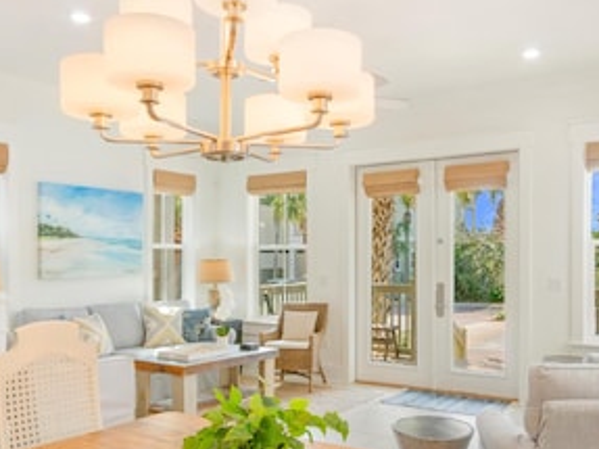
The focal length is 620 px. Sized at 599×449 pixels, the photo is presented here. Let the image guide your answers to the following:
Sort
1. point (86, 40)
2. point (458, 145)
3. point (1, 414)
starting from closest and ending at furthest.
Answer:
point (1, 414) < point (86, 40) < point (458, 145)

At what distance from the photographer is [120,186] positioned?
21.5 ft

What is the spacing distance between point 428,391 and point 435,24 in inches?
139

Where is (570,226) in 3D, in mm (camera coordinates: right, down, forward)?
(2369, 25, 5254)

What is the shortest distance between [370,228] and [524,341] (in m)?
2.04

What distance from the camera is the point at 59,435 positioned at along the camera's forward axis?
7.36 ft

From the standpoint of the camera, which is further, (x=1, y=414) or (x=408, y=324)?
(x=408, y=324)

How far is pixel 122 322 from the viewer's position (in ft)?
19.7

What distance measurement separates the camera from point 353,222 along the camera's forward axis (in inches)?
263

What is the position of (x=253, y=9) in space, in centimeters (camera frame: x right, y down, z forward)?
(-15, -73, 224)

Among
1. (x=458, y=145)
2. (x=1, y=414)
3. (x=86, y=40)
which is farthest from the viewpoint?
(x=458, y=145)

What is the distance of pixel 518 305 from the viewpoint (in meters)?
5.50

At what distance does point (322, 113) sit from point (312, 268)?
503cm

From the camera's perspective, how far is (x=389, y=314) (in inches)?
255

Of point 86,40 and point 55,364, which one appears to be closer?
point 55,364

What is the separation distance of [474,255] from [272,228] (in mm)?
2618

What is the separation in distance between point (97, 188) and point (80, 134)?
53 cm

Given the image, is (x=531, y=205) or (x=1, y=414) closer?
(x=1, y=414)

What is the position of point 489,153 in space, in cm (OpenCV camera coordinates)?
(180, -65, 581)

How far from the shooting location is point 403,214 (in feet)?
21.0

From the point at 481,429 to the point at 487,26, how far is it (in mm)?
2890

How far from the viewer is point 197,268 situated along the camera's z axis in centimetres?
742

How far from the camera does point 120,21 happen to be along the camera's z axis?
1.86 meters
